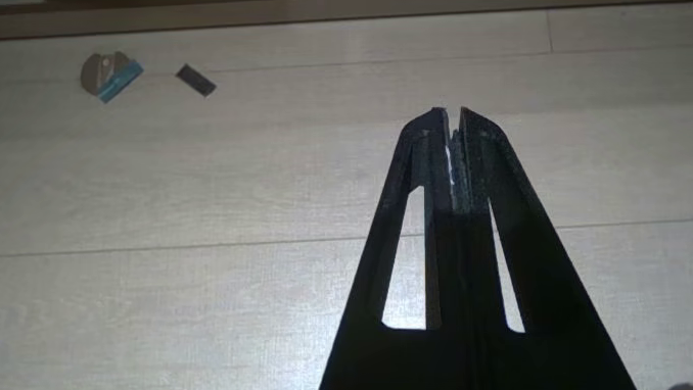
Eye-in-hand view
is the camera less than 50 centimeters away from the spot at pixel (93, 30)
No
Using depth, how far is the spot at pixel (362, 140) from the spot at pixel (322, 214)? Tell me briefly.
9 centimeters
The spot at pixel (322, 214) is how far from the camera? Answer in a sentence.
The spot at pixel (322, 214) sits about 70 centimeters away.
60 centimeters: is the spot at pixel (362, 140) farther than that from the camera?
Yes
